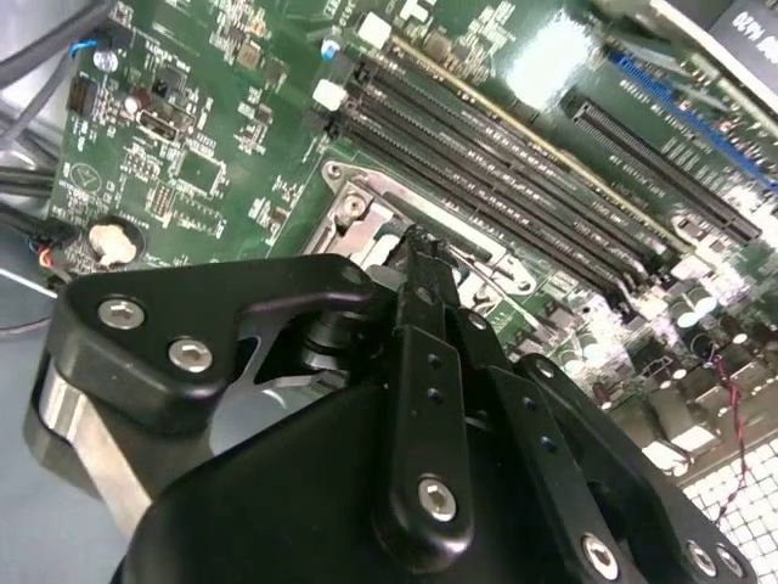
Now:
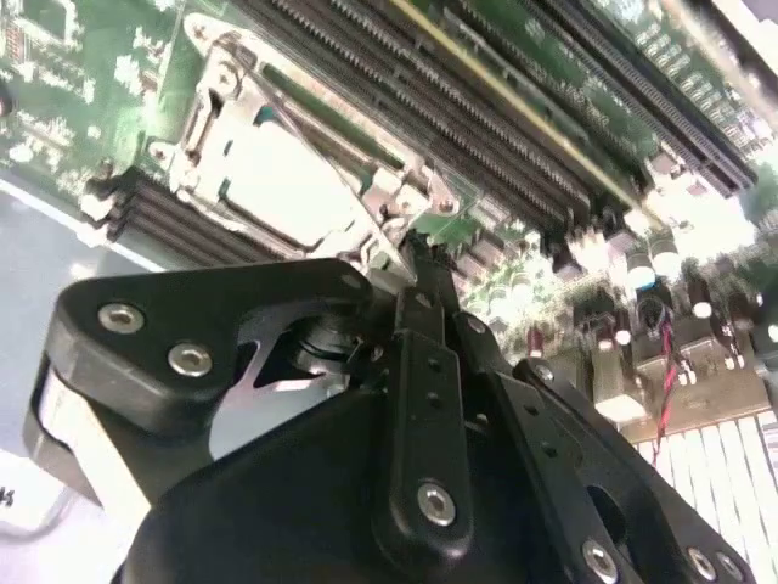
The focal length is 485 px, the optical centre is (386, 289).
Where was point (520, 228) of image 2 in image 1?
[585, 295]
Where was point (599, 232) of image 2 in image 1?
[657, 287]
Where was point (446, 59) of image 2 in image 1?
[532, 174]
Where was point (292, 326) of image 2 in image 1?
on the gripper
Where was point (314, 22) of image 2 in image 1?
[428, 157]
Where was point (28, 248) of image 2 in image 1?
hidden
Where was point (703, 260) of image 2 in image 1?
[728, 300]
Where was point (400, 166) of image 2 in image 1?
[489, 257]
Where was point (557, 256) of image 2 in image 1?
[625, 311]
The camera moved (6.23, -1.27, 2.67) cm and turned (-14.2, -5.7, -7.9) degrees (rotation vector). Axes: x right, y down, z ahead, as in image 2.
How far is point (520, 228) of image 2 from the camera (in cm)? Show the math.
In image 1: (585, 295)
Lens distortion: small
With the camera's turn undone = (585, 295) rotated by (14.2, 5.7, 7.9) degrees = (655, 204)
Shift in x = 655 - 520 = 135 px
Pixels from centre = 655 - 386 = 269 px
Depth = (focal length · move right - pixels from centre · move ahead) / shift = (485 · 6.23 - 269 · 2.67) / 135 = (3021.55 - 718.23) / 135 = 2303.32 / 135 = 17.1 cm
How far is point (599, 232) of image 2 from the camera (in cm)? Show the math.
In image 1: (657, 287)
Lens distortion: small
With the camera's turn undone = (657, 287) rotated by (14.2, 5.7, 7.9) degrees = (738, 205)
Shift in x = 738 - 599 = 139 px
Pixels from centre = 738 - 386 = 352 px
Depth = (focal length · move right - pixels from centre · move ahead) / shift = (485 · 6.23 - 352 · 2.67) / 139 = (3021.55 - 939.84) / 139 = 2081.71 / 139 = 15.0 cm
